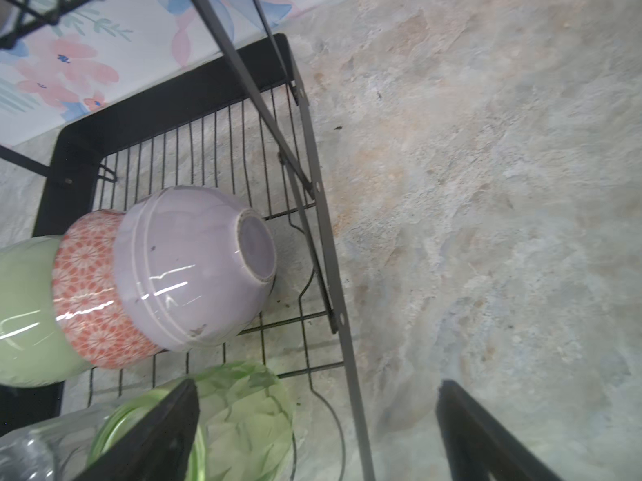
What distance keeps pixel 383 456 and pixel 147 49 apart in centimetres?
54.1

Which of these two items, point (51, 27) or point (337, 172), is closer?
point (337, 172)

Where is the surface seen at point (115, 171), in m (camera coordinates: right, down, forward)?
(-0.260, -0.083, 0.344)

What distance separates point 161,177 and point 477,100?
0.35 m

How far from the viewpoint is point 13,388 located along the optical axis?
0.22 m

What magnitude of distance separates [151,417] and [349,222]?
0.20 meters

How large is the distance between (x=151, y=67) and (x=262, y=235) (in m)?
0.39

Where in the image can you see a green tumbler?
(252, 409)

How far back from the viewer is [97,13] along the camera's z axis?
348 mm

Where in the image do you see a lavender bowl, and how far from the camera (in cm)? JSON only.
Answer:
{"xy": [189, 265], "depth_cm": 15.6}

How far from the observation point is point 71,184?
30.4cm

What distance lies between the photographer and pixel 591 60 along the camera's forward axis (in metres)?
0.24

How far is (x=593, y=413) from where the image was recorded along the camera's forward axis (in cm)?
17.1

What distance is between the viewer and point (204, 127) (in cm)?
34.5

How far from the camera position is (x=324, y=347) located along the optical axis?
229 mm

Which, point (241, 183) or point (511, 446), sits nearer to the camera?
point (511, 446)

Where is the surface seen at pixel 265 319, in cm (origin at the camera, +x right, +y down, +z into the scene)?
(-5.1, 6.7, 24.9)

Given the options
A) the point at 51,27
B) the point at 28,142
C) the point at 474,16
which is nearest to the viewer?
the point at 474,16

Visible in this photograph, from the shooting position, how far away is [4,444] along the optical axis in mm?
152
